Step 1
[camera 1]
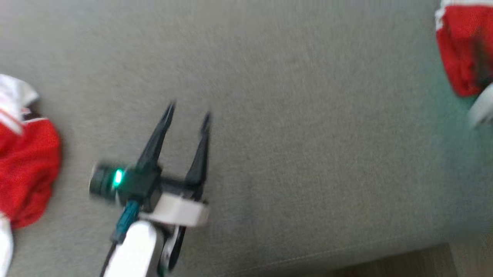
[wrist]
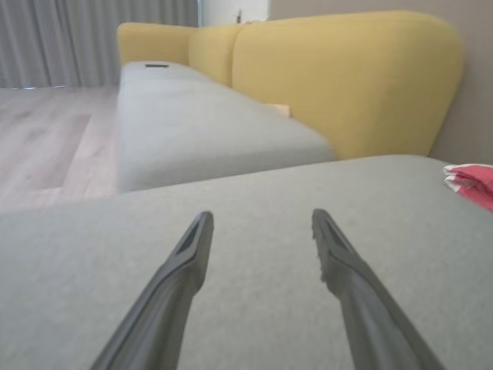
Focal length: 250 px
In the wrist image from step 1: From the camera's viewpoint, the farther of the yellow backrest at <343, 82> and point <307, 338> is the yellow backrest at <343, 82>.
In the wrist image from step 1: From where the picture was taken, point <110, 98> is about two hundred sixty-one centimetres away.
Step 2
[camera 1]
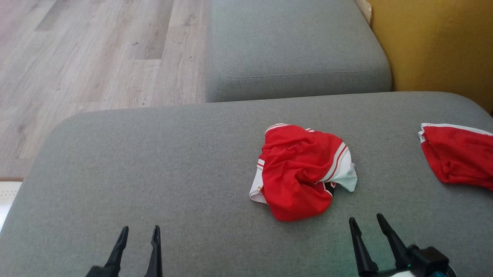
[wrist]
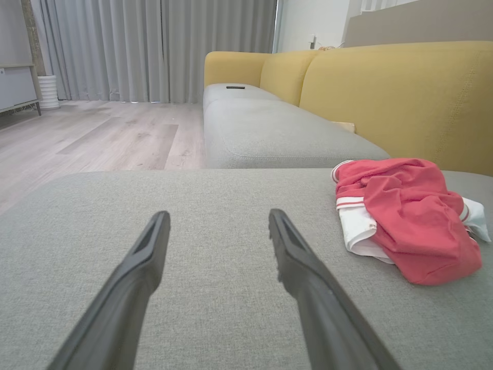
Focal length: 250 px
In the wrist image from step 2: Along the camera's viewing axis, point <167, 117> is two hundred seventy-nine centimetres out.
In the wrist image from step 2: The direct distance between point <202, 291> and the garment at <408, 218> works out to twenty-four centimetres.
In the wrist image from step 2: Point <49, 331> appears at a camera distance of eighteen centimetres.
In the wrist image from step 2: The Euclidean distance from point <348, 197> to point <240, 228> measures fifteen centimetres.
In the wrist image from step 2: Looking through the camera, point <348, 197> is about thirty-five centimetres away.
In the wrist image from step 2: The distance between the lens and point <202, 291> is twenty-four centimetres.
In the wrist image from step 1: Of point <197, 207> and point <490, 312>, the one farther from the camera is point <197, 207>.
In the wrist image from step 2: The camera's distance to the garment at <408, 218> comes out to thirty centimetres.
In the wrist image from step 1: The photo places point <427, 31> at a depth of fifty-eight centimetres.
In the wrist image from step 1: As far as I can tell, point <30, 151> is one hundred thirty-six centimetres from the camera.
